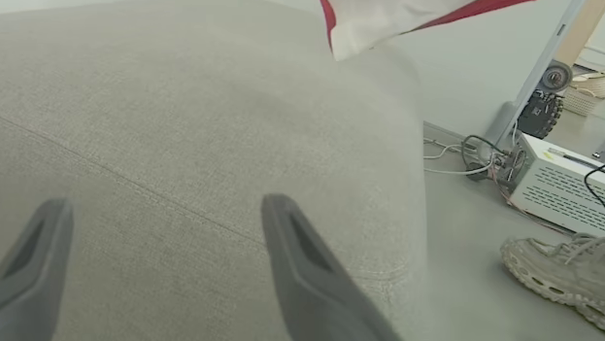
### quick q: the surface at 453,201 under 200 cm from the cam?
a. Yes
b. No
a

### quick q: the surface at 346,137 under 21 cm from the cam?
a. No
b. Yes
a

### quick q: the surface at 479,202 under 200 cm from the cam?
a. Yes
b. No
a

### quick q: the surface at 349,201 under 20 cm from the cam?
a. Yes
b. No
b

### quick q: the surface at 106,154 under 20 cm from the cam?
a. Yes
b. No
b

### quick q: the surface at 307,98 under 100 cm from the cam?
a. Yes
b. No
a

